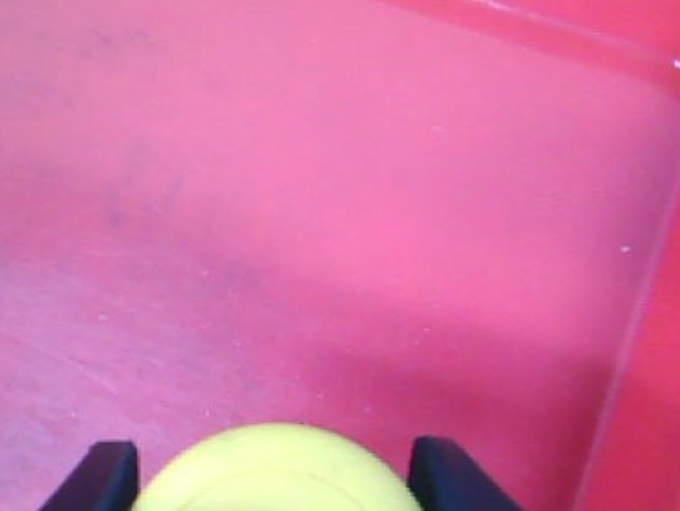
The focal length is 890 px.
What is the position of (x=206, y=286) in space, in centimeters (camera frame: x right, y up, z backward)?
(-3.1, -0.7, -20.8)

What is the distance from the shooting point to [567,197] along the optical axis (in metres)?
0.22

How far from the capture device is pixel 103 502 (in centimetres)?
9.6

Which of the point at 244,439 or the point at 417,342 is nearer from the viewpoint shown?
the point at 244,439

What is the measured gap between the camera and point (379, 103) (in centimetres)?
22.3

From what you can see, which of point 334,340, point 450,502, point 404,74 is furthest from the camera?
point 404,74

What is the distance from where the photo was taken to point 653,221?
0.21 m

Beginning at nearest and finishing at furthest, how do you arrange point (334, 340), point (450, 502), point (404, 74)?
point (450, 502) → point (334, 340) → point (404, 74)

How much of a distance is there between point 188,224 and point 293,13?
0.06m

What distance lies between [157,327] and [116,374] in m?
0.01

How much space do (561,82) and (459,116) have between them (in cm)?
2.6

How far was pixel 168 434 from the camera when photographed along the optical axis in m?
0.20

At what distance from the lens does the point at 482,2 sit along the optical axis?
0.23 metres

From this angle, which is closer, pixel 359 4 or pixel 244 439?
pixel 244 439

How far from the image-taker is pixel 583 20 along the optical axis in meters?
0.22

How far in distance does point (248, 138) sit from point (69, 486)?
0.436 ft

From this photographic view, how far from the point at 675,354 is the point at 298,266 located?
83mm

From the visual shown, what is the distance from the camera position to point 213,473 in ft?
0.34

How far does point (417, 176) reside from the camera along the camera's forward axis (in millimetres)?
217

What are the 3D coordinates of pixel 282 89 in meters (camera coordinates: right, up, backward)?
(-0.014, 0.041, -0.224)

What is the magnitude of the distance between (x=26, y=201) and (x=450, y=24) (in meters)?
0.11

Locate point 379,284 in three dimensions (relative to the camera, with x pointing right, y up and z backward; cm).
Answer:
(0.9, -0.7, -20.9)
